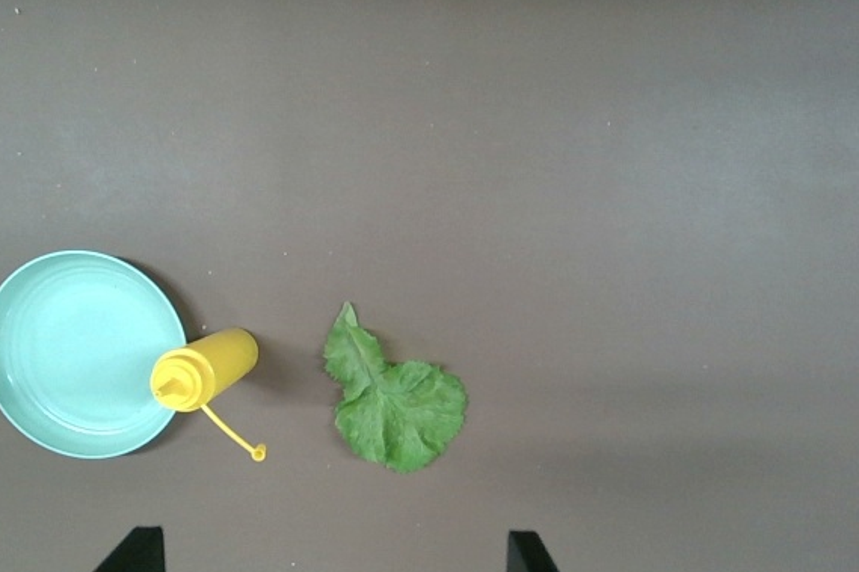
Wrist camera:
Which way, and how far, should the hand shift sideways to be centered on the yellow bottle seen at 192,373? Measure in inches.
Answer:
Centering the tool tip on the yellow bottle seen at 192,373 calls for a sideways translation of 4.7 inches left.
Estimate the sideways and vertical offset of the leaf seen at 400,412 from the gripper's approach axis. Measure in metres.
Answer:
The alignment correction needed for the leaf seen at 400,412 in the gripper frame is 0.034 metres right and 0.063 metres down.
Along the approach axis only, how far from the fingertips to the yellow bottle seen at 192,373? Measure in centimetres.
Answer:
The yellow bottle seen at 192,373 lies ahead of the gripper tips, along the gripper axis, by 25.4 centimetres.
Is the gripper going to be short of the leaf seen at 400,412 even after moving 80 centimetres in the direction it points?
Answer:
No.
